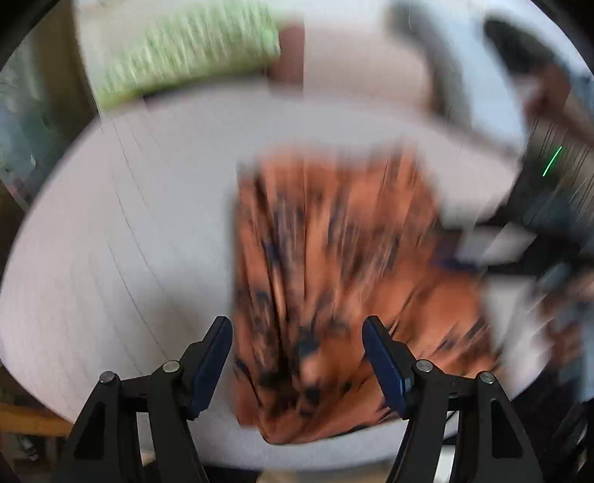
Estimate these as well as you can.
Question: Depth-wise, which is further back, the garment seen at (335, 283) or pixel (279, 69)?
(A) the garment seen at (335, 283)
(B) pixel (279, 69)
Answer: B

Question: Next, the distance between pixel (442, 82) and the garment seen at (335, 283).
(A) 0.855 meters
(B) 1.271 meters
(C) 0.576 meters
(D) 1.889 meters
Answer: C

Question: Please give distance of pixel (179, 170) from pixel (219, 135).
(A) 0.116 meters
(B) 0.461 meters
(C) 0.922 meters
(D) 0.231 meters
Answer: A

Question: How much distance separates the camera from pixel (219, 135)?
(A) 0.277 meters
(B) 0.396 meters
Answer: B

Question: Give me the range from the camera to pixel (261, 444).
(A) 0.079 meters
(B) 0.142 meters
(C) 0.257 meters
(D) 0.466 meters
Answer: B

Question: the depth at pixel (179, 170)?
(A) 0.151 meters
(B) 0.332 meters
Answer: B

